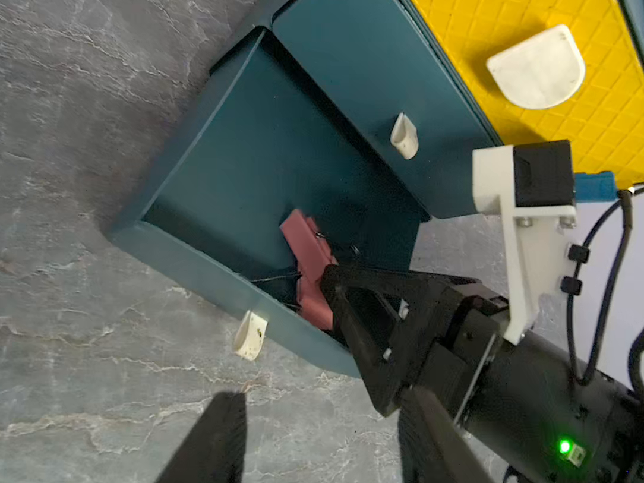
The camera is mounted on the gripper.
> how much do we shift the wrist sideways to center the fingers on the drawer at (349, 32)
right 0.017 m
> how much do we shift the wrist sideways to center the fingers on the pink clip at (309, 245)
left 0.005 m
> How far to go forward till I'm level with the pink clip at (309, 245)?
A. 0.177 m
B. 0.283 m
C. 0.727 m
D. 0.454 m
A
> Tell me whether the hand should shift up or down, as the wrist camera sees it, to point at the drawer at (349, 32).
A. down
B. up
B
